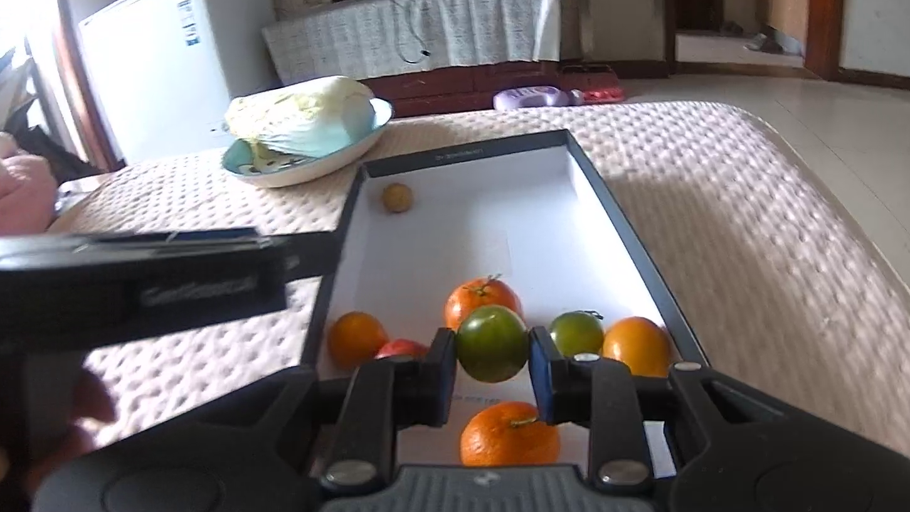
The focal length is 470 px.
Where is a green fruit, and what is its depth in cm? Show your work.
Pixel: (493, 332)
Edges: (492, 305), (492, 382)
Size in the image = 382 - 305 = 77 px
Physical size ≈ 2.3 cm
Depth = focal length × physical size / size in the image = 470 × 2.3 / 77 = 14.0 cm
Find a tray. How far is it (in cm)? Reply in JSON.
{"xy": [525, 211], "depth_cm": 34.8}
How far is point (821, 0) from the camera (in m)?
1.765
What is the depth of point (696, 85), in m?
1.993
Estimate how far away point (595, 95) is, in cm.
176.1
